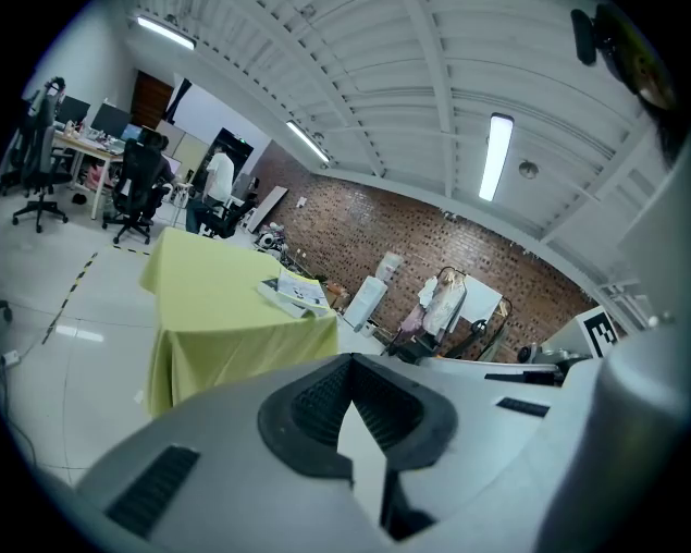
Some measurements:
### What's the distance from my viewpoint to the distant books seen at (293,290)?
Close to 57.4 cm.

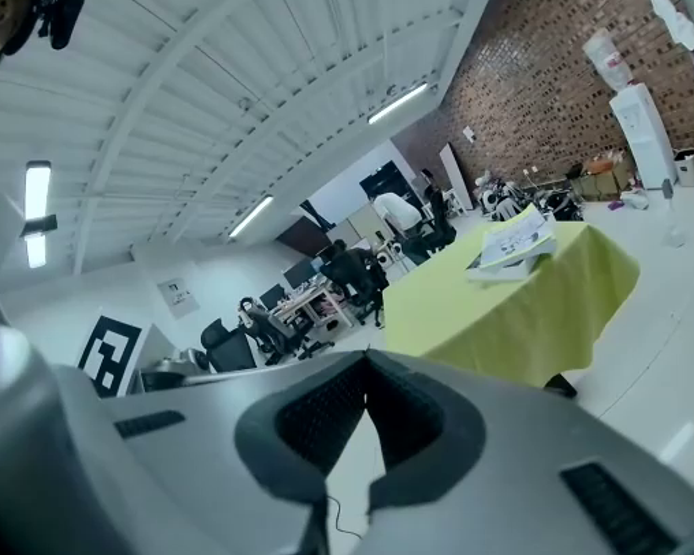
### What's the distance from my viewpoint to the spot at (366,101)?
Close to 283.4 cm.

